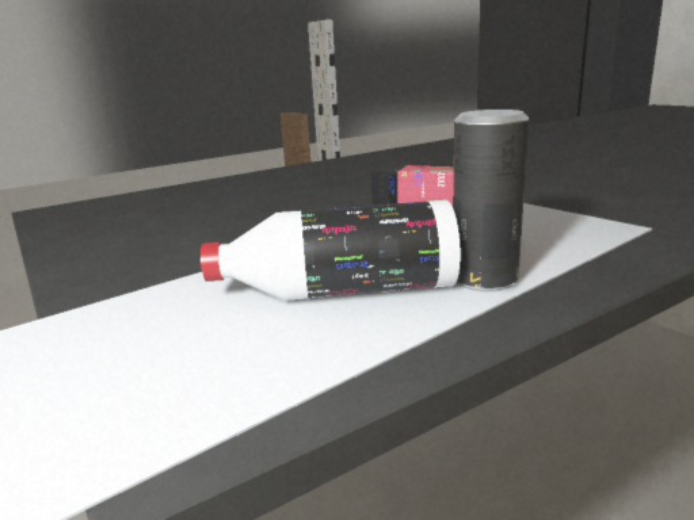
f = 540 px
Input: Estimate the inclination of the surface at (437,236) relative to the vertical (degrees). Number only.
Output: 29
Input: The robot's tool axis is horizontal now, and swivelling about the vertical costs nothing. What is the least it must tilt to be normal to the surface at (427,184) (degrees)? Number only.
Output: 0
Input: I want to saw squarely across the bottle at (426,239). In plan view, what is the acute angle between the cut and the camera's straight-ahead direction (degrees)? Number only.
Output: 5
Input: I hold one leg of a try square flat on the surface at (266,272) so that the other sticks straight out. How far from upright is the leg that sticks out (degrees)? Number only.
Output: 87
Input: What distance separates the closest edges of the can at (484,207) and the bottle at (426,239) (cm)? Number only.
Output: 0.4
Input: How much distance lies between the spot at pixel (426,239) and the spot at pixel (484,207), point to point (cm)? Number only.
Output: 4.9
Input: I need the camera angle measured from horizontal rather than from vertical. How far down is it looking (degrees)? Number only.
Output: 21
